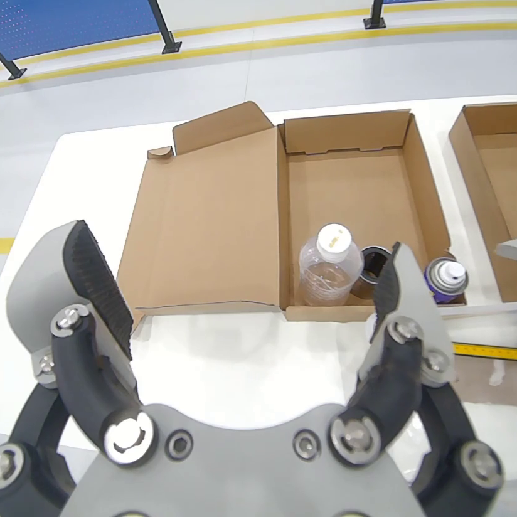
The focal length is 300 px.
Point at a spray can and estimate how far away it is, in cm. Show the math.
Pixel: (446, 275)
Edges: (438, 258), (455, 297)
Size in pixels = sqrt((455 - 438)^2 + (297 - 258)^2) = 43 px
True size: about 4.6 cm
Distance from the camera = focal length * true size / size in pixels = 300 * 4.6 / 43 = 32.1 cm
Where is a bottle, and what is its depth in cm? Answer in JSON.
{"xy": [332, 261], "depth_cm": 28.3}
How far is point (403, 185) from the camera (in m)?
0.488
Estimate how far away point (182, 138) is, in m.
0.548
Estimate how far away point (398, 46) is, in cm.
187.7
